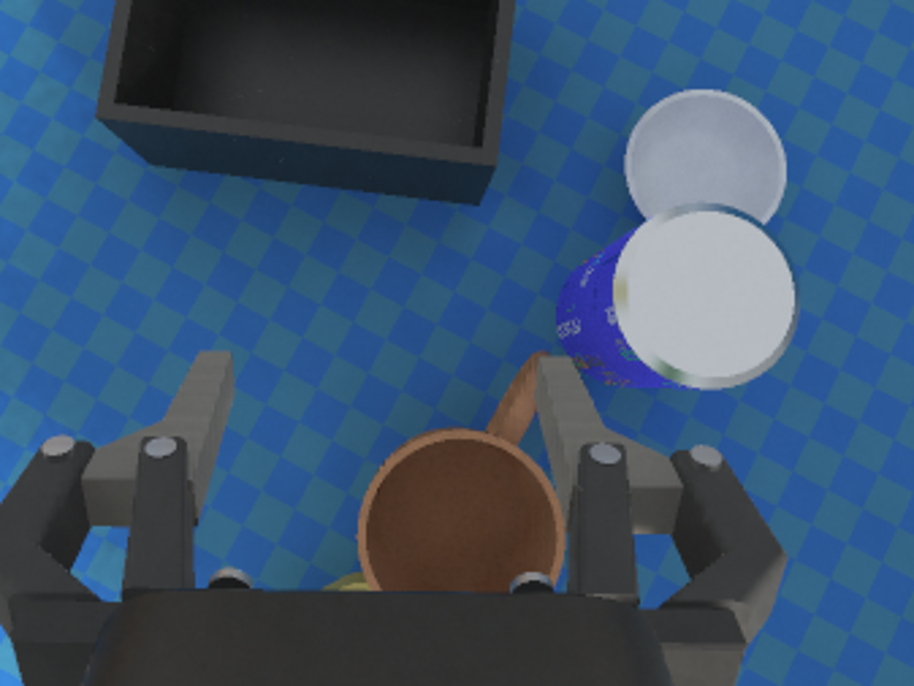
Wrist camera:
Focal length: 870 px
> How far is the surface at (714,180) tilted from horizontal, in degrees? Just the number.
0
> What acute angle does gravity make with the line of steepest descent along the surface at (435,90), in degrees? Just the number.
90
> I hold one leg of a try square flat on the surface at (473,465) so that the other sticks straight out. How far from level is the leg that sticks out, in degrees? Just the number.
90
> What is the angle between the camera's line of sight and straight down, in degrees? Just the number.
4
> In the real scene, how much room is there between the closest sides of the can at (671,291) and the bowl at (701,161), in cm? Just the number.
0.7
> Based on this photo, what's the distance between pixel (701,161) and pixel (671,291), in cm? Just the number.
15.0
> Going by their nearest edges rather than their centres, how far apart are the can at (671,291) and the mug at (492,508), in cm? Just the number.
1.3
